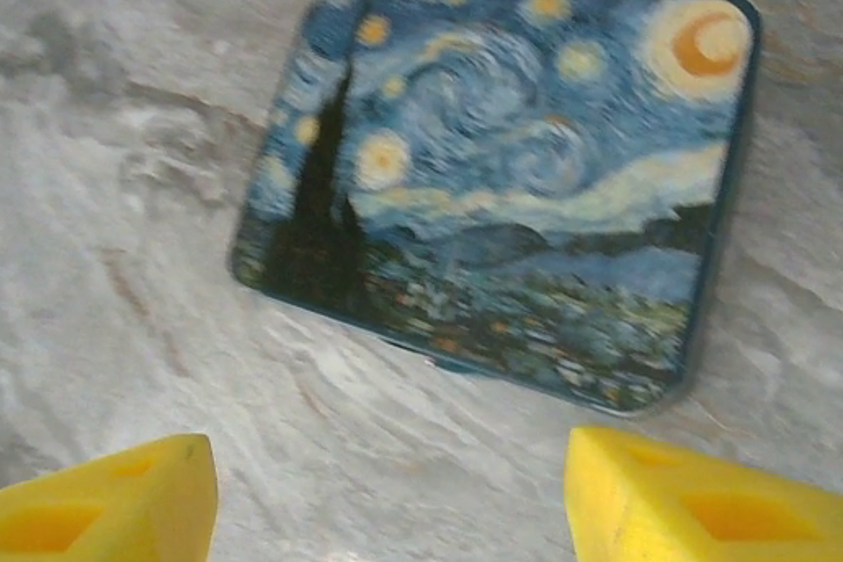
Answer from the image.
The horizontal offset in the image from the tool tip to the box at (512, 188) is 40 mm to the right.
In the gripper's forward direction, the gap from the tips to the box measures 121 mm.
